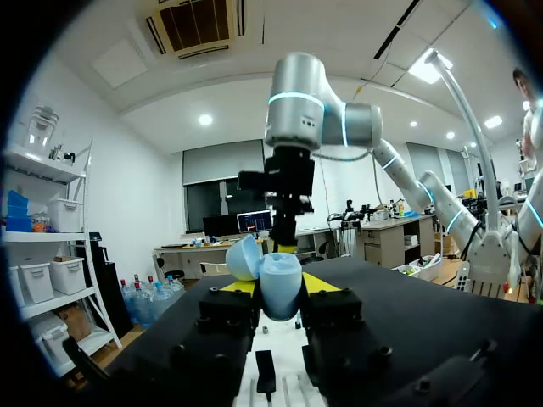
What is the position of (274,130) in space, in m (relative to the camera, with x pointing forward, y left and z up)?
(0.253, 0.008, 0.116)

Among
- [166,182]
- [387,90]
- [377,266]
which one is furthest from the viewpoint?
[166,182]

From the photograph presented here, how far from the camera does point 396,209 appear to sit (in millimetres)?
2459

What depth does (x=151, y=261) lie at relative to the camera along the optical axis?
2.028 m

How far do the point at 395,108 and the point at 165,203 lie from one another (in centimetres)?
432.0

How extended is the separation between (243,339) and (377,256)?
2.033 metres

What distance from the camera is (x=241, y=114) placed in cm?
229.3

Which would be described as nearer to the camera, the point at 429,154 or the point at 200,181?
the point at 200,181

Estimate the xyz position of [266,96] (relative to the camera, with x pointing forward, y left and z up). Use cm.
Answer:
(197.9, 16.7, 142.6)

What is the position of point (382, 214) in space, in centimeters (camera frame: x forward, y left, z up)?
(253.2, -164.1, -12.7)

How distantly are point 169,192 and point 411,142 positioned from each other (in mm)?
5641

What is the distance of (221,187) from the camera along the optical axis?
10.421ft

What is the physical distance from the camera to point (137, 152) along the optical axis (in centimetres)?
192.2

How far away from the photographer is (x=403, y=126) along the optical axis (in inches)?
107.45

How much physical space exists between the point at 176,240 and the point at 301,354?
3334 mm

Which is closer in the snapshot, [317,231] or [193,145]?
[317,231]

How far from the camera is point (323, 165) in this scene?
3.239m

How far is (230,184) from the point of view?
319.7 cm

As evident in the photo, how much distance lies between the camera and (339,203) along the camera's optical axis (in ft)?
10.400

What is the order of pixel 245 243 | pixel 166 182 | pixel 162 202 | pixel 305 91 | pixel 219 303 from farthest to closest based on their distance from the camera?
1. pixel 166 182
2. pixel 162 202
3. pixel 305 91
4. pixel 245 243
5. pixel 219 303

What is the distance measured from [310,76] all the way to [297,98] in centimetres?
5.4

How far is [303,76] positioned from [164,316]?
0.590 meters

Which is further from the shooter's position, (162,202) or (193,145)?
(193,145)
